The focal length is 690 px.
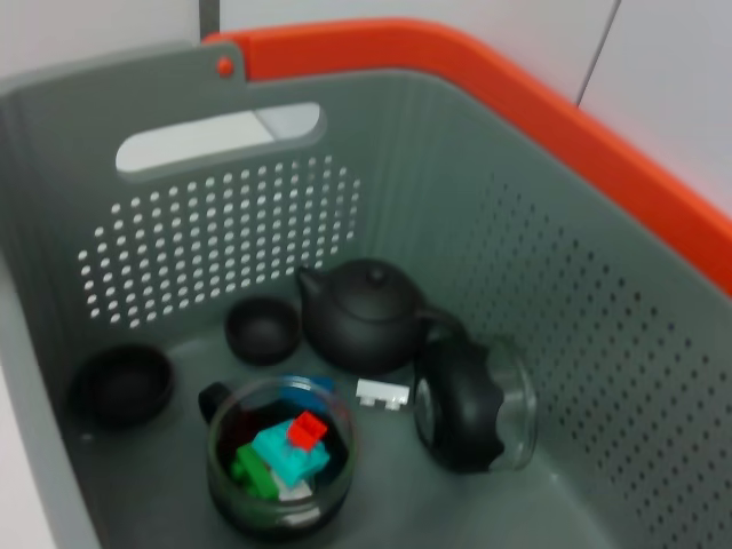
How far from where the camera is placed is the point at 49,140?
0.968 ft

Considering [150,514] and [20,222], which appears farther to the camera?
[150,514]

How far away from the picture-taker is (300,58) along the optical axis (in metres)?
0.353

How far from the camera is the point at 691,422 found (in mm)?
316

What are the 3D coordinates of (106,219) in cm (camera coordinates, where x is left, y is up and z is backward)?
(13.1, 3.0, -34.5)

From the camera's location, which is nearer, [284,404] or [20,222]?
[20,222]

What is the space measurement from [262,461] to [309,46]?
212 millimetres

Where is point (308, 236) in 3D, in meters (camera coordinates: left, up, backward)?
(0.041, 0.027, -0.439)

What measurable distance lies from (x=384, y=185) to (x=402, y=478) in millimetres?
175

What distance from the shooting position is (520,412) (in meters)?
0.356

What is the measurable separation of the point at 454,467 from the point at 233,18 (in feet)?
1.488

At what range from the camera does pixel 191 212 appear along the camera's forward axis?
37.7 cm

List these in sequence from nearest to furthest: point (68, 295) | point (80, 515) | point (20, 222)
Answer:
point (80, 515), point (20, 222), point (68, 295)

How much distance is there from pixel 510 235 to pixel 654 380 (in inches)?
4.15

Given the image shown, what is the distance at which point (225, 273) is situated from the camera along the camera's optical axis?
0.423 m

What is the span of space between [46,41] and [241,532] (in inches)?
16.72

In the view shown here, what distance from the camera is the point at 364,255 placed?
1.575 ft

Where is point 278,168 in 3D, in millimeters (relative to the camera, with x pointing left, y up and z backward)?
(53, 62, -390)

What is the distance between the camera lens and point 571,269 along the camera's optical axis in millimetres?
351

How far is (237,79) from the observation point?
0.340 meters

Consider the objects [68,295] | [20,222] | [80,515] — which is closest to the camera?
[80,515]

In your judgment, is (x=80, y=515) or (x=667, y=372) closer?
(x=80, y=515)

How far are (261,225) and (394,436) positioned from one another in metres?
0.149
